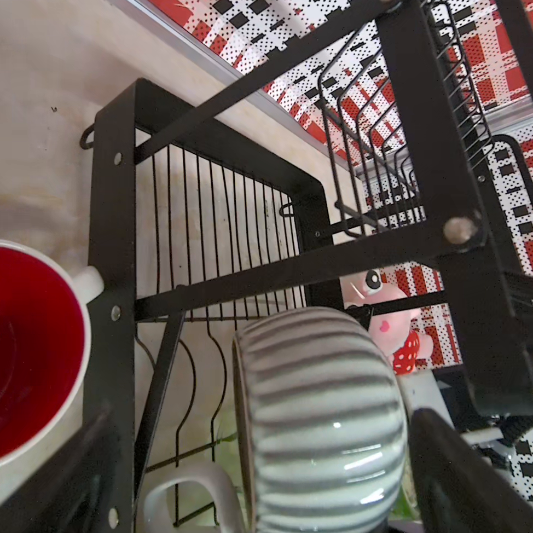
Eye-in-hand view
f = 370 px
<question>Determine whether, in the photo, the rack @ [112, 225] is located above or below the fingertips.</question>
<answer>Above.</answer>
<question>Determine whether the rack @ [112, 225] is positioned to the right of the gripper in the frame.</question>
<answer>No.</answer>
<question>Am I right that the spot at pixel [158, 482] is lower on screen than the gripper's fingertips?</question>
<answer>Yes.</answer>
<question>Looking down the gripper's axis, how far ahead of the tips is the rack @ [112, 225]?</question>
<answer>14.4 cm.</answer>
